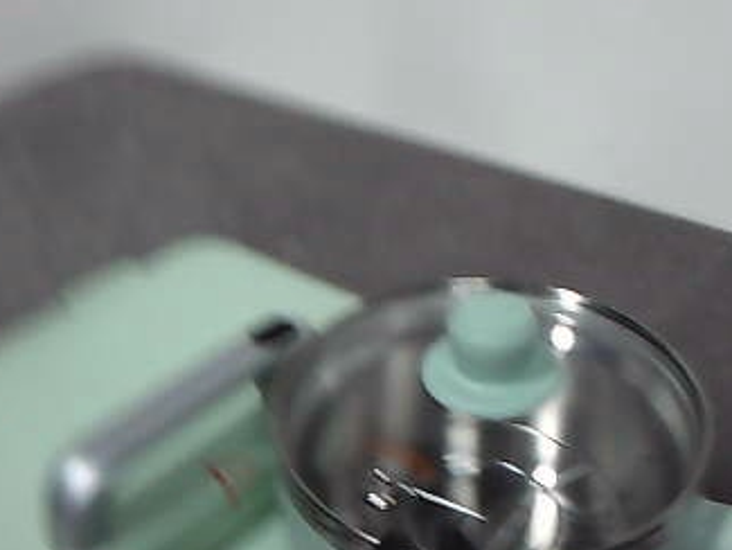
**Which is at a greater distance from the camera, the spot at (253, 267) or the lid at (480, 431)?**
The spot at (253, 267)

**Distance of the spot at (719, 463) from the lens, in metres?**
0.542 metres

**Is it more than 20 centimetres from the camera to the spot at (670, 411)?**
Yes

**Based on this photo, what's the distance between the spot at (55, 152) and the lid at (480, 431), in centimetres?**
64.3 centimetres

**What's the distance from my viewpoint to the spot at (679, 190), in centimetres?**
75.3 centimetres

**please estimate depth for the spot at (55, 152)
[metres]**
0.891 metres

